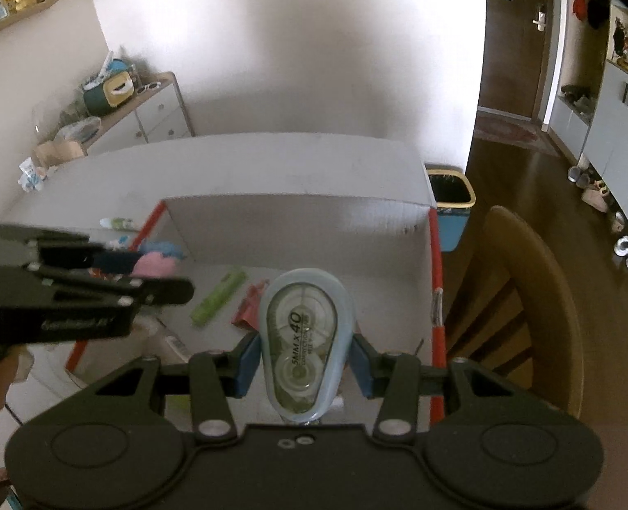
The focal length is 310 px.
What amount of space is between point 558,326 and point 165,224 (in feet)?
1.396

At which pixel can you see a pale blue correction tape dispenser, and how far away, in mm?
(304, 338), 126 mm

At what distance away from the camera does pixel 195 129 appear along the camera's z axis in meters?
1.313

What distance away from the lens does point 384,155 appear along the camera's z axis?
48.6 cm

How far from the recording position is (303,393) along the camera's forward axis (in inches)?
4.89

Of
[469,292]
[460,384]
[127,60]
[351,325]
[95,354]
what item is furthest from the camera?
[127,60]

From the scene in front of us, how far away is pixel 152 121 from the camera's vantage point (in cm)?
103.3

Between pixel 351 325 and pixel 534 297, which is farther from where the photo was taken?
pixel 534 297

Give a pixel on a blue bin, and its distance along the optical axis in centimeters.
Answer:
(452, 206), 103.0 centimeters

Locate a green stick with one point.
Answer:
(218, 299)

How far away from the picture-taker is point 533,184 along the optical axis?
1.571 m

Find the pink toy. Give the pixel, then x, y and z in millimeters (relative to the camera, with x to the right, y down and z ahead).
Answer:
(154, 266), at (-106, 7, 183)

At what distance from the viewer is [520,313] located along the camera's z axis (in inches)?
12.95

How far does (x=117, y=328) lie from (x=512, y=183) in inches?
81.26

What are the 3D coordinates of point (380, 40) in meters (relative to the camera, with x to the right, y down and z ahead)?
(0.239, -0.767, 0.872)

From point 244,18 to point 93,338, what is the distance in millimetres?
1219

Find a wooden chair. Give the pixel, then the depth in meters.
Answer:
(530, 301), 0.293 meters

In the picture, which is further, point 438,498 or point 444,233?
point 444,233

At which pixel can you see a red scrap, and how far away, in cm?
[249,307], 29.5 cm

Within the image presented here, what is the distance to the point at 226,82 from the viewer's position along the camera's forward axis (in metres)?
1.106

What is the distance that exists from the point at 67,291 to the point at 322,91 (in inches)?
46.79

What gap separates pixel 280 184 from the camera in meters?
0.462

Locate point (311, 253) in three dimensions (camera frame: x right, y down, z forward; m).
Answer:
(-0.003, -0.001, 0.318)
